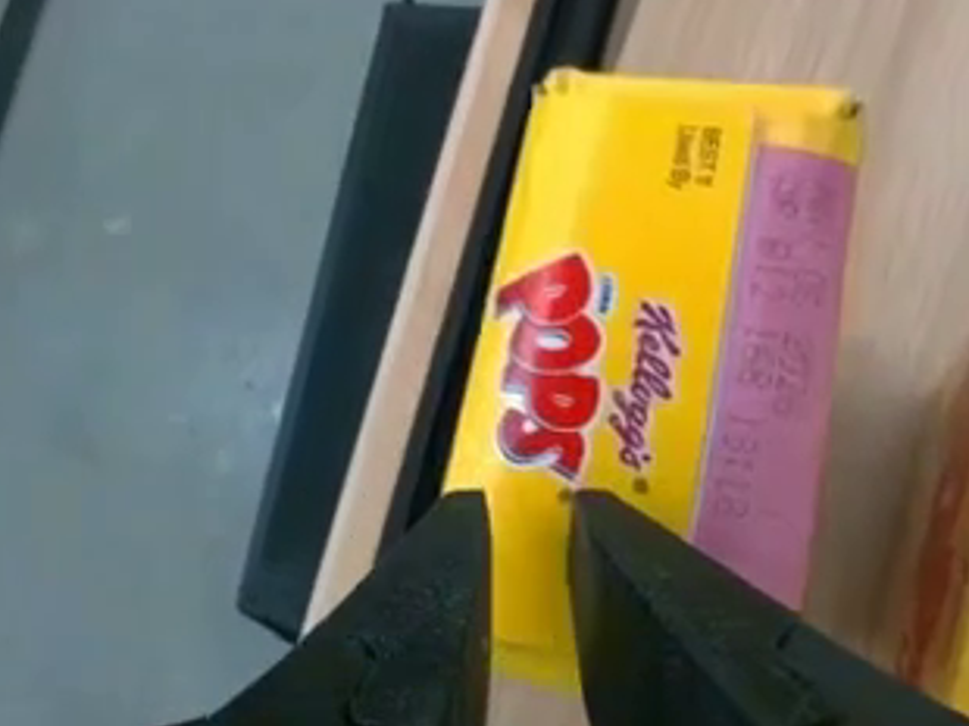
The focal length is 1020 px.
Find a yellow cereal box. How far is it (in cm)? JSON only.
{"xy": [651, 380], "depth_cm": 10.9}
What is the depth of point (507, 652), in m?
0.111
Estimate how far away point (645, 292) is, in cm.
11.1
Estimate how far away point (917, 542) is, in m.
0.210
